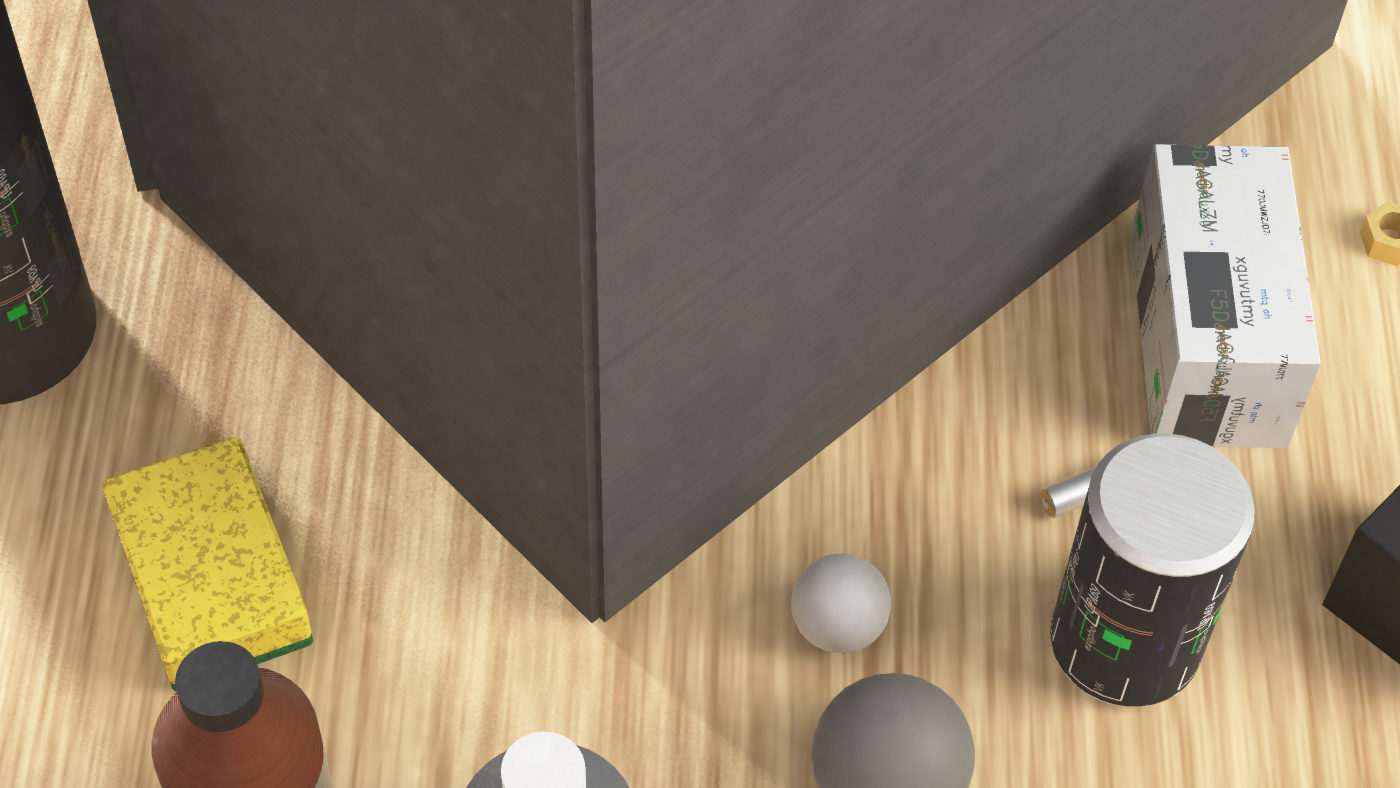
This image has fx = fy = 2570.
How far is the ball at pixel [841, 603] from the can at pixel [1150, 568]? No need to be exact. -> 0.14 metres.
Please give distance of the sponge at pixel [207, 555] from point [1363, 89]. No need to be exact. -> 0.62 metres.
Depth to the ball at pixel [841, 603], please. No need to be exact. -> 1.08 metres.
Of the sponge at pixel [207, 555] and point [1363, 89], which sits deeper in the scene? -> Point [1363, 89].
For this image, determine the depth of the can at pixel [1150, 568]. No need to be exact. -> 1.00 metres.
